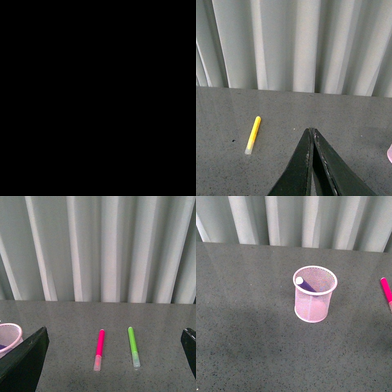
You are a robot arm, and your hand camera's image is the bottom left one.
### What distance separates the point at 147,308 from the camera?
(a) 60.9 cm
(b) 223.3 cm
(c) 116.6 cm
a

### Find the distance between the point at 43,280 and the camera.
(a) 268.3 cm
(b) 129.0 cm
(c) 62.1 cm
c

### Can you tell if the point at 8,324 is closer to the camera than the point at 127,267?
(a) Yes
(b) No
a

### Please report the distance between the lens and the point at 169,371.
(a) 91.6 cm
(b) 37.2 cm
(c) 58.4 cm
b

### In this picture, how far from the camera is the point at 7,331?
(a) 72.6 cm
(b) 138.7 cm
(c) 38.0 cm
c

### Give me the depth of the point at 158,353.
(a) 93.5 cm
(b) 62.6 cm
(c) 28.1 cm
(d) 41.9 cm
d

